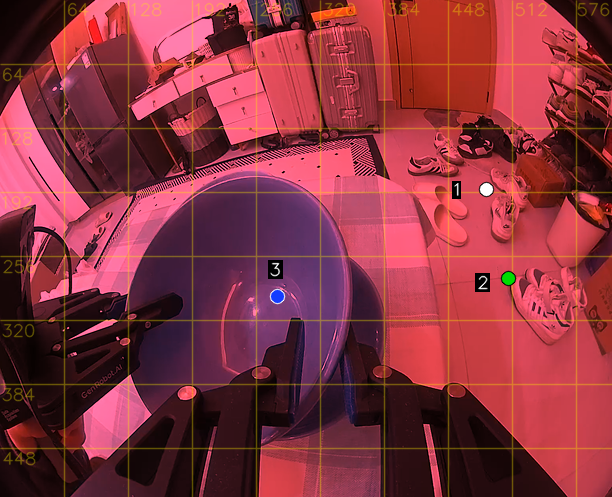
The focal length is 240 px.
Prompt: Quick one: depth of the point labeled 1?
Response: 999mm

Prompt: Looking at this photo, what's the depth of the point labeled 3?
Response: 189mm

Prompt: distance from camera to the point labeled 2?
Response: 689mm

